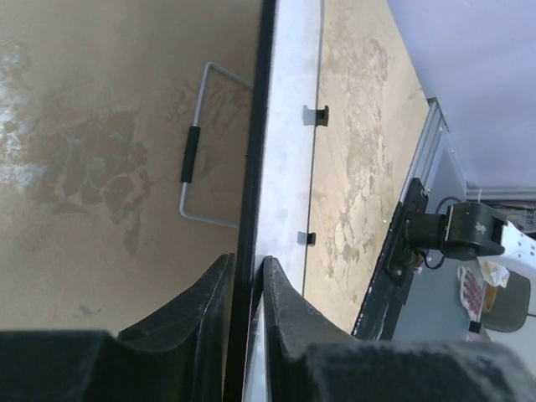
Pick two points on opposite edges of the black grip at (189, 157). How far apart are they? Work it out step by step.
True size ~ 5.3 cm
Edge pixels: (185, 182), (195, 126)
Size in pixels = sqrt((195 - 185)**2 + (182 - 126)**2) = 57 px
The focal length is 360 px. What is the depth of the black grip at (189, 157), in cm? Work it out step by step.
Depth = focal length * true size / size in pixels = 360 * 5.3 / 57 = 33.5 cm
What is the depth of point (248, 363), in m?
0.113
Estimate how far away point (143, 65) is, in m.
0.301
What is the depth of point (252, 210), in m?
0.121
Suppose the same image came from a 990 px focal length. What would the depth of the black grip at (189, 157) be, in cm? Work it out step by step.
Depth = focal length * true size / size in pixels = 990 * 5.3 / 57 = 92.1 cm
